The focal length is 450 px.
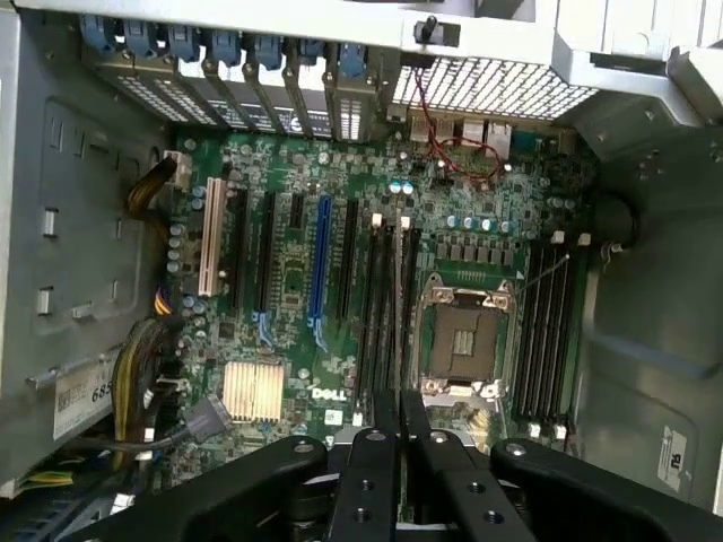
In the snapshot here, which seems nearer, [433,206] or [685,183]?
[685,183]

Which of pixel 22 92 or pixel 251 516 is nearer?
pixel 251 516

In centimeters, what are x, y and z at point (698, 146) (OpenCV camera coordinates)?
(18.5, -7.1, 24.0)

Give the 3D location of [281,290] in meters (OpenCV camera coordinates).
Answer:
(-0.060, 0.011, 0.343)

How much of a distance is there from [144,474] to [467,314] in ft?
0.860

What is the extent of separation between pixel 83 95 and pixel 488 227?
27.0cm

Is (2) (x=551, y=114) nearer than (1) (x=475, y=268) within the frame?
Yes

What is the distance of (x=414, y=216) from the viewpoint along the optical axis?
340 mm

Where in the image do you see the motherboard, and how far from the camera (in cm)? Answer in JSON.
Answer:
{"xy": [295, 326], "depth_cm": 34.4}

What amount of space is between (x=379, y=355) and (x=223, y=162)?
18.9 centimetres

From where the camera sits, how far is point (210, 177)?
1.064 ft

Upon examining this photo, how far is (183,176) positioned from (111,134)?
0.067 meters

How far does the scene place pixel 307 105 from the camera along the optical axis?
263 millimetres

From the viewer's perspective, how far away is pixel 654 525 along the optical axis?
75 mm

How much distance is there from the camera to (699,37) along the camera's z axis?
363 millimetres

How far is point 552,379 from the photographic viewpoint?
35.1 centimetres

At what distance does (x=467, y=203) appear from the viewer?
1.120 ft

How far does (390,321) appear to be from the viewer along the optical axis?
1.123ft

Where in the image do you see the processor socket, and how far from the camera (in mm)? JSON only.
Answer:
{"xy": [464, 339], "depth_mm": 349}
